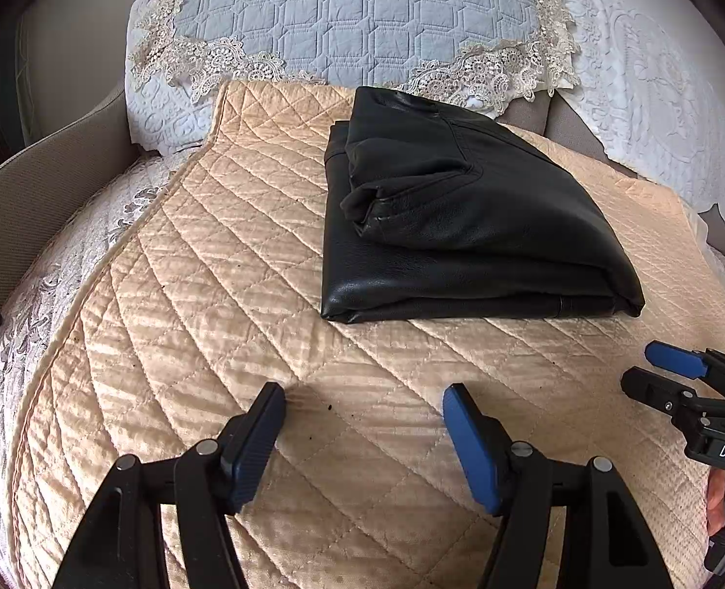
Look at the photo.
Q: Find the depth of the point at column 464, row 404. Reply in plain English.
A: That's 0.094m.
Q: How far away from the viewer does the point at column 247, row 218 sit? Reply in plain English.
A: It's about 0.198m away.
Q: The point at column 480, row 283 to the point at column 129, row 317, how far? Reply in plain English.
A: They're about 0.181m apart.
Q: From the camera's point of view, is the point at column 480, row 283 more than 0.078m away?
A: yes
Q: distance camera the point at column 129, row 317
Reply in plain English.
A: I'd say 0.125m.
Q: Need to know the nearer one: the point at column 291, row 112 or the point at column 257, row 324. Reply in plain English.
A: The point at column 257, row 324 is nearer the lens.
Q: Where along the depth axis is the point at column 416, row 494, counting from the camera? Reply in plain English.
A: Roughly 0.085m from the viewpoint.
